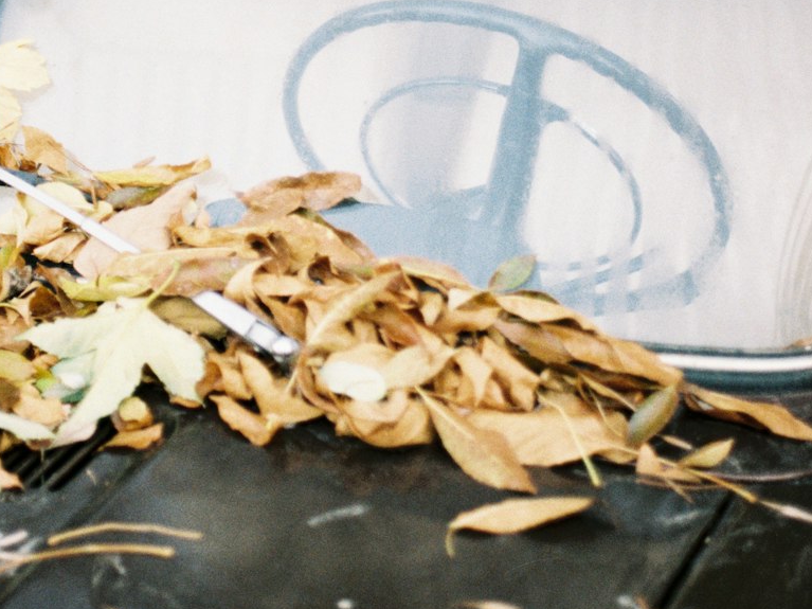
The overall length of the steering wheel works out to 0.34 m.
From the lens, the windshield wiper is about 1.59 m away.
